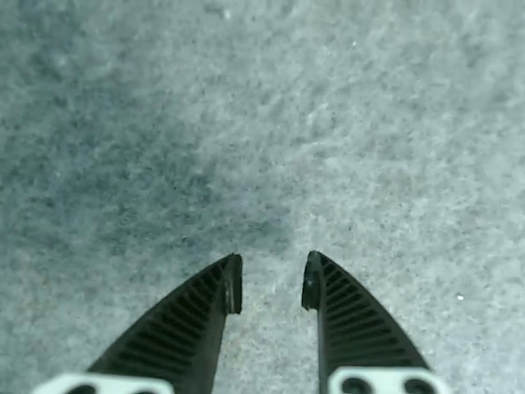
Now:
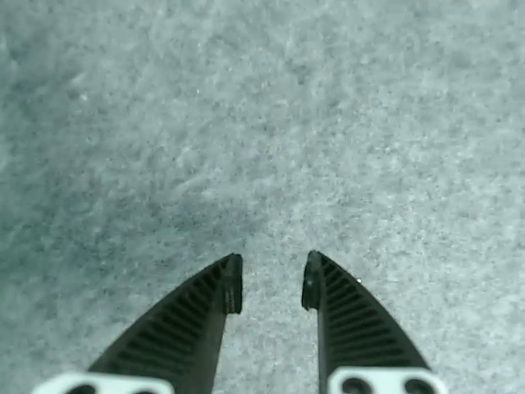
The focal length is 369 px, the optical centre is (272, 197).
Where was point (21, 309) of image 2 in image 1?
[85, 237]
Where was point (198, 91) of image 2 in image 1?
[353, 44]
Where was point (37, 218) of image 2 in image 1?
[131, 140]
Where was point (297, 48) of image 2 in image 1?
[477, 24]
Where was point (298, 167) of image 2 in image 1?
[436, 159]
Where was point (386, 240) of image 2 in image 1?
[505, 263]
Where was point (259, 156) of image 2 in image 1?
[398, 135]
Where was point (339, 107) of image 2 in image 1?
[503, 104]
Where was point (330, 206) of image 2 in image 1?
[457, 211]
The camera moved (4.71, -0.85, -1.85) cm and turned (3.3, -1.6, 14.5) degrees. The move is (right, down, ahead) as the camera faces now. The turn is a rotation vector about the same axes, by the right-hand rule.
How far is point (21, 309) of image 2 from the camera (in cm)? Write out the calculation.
Same point in image 1: (85, 237)
Lens distortion: small
Corrected for the turn = (85, 237) rotated by (-3.3, 1.6, -14.5) degrees = (114, 302)
Disparity in x = 114 - 21 = 93 px
Pixels from centre = 114 - 272 = -158 px
Depth = (focal length * move right - pixels from centre * move ahead) / disparity = (369 * 4.71 - (-158) * (-1.85)) / 93 = (1737.99 - 292.3) / 93 = 1445.69 / 93 = 15.5 cm
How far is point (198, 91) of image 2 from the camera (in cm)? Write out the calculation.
Same point in image 1: (353, 44)
Lens distortion: small
Corrected for the turn = (353, 44) rotated by (-3.3, 1.6, -14.5) degrees = (324, 51)
Disparity in x = 324 - 198 = 126 px
Pixels from centre = 324 - 272 = 52 px
Depth = (focal length * move right - pixels from centre * move ahead) / disparity = (369 * 4.71 - 52 * (-1.85)) / 126 = (1737.99 - (-96.2)) / 126 = 1834.19 / 126 = 14.6 cm
